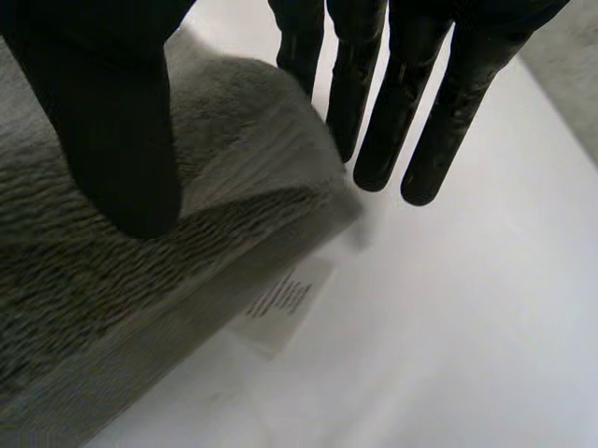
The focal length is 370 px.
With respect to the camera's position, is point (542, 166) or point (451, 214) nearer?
point (451, 214)

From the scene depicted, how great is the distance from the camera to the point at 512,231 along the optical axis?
28.3cm

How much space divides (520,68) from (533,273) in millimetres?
329

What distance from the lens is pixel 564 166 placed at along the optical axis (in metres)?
0.412

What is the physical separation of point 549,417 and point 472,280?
0.312 ft

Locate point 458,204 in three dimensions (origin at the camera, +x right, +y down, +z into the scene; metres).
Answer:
(0.113, -0.011, 0.255)

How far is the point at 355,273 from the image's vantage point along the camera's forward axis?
0.190 metres

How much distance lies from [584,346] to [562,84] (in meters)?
0.354

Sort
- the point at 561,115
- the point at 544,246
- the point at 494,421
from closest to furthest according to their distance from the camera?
the point at 494,421 → the point at 544,246 → the point at 561,115

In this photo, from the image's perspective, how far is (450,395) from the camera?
195mm

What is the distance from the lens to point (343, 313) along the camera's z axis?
179 millimetres

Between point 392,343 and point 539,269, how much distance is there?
0.176m

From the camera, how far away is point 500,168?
314 millimetres

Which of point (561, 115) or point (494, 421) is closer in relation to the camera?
point (494, 421)

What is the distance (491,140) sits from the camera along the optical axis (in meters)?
0.325

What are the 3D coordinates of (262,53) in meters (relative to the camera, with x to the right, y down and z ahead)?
(-0.019, -0.096, 0.210)

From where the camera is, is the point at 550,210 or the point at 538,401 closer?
the point at 538,401

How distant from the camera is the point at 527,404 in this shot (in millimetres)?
221

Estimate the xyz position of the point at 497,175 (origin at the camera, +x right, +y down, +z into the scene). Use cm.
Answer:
(16.8, -3.8, 30.5)

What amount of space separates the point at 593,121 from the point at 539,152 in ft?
0.496

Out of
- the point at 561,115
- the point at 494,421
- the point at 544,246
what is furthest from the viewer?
the point at 561,115

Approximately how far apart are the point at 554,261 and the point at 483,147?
0.113 meters

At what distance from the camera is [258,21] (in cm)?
21.9
